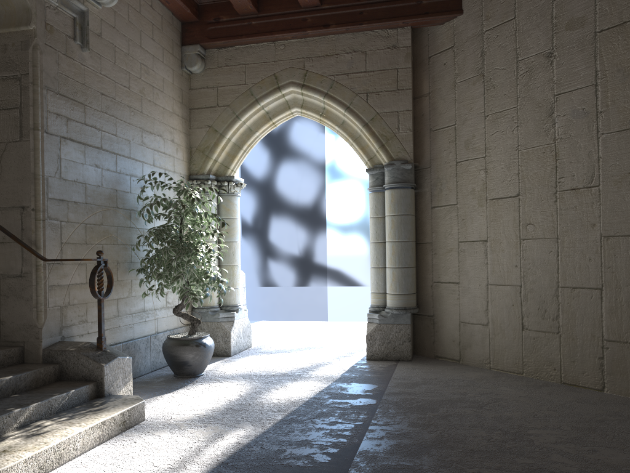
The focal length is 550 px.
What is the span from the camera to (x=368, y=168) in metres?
5.11

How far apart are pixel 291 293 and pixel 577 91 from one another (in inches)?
323

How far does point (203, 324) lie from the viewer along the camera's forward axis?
521cm

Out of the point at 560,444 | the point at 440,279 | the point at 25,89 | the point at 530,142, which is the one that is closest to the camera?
the point at 560,444

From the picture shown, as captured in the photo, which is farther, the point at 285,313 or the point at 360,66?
the point at 285,313

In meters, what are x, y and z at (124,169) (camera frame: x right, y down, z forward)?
(-1.46, -0.71, 4.18)

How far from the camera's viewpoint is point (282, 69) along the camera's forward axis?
5.06 metres

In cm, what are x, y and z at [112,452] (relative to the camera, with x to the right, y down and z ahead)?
(-97, 91, 260)

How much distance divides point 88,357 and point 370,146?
3.04 metres

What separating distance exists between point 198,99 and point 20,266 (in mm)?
2595

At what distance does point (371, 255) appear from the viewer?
507cm

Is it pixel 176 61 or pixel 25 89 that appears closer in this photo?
pixel 25 89

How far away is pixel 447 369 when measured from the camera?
442 centimetres

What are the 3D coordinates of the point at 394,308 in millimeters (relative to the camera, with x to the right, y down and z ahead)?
(703, 414, 4806)

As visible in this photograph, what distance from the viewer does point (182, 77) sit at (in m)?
5.14

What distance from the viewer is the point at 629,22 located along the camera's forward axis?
3.41 m

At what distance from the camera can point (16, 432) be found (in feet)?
8.36

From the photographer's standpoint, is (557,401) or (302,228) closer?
(557,401)

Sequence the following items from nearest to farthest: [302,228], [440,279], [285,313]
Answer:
1. [440,279]
2. [302,228]
3. [285,313]

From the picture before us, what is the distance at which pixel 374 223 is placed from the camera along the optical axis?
16.5ft

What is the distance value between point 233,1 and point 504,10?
2252 mm

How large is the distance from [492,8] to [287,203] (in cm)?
345

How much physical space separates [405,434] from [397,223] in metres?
2.36
